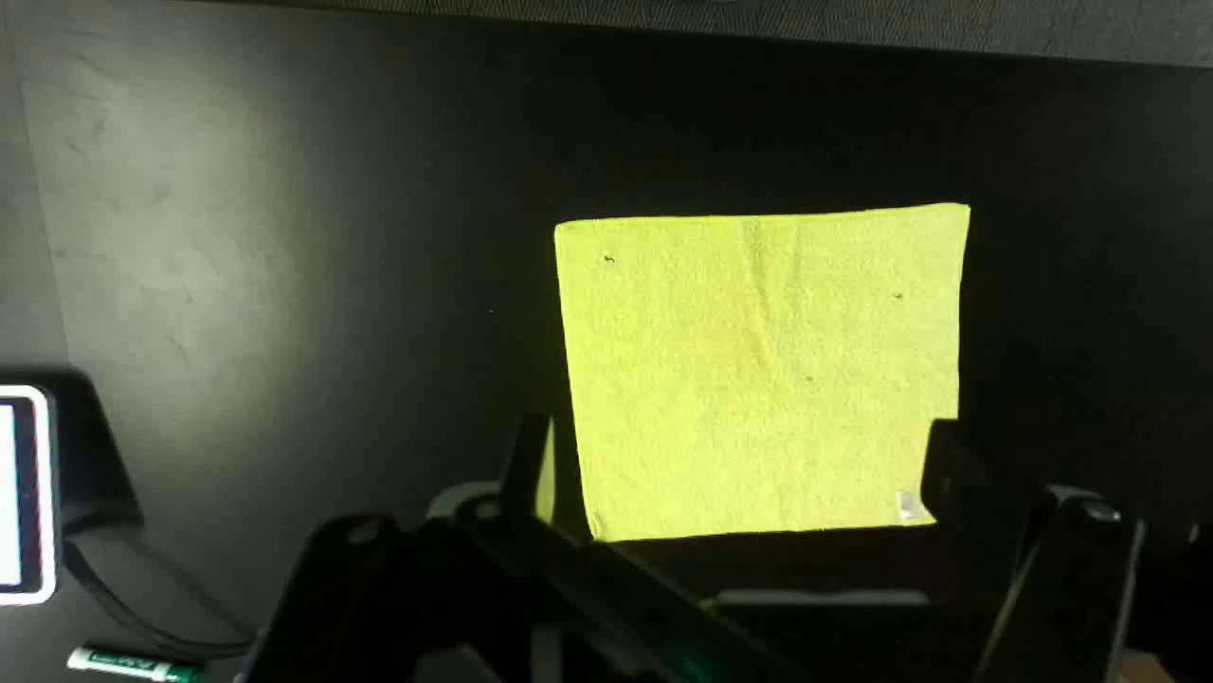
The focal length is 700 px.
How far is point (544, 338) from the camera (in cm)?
63.9
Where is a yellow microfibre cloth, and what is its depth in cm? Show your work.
Position in the image: (764, 325)
Edges: (570, 382), (956, 361)
Size in the image = sqrt((956 - 570)^2 + (382 - 361)^2) = 387 px
Real size: about 36.1 cm
Distance = focal length * real size / size in the image = 700 * 36.1 / 387 = 65.3 cm
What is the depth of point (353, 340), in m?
0.64
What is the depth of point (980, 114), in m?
0.58
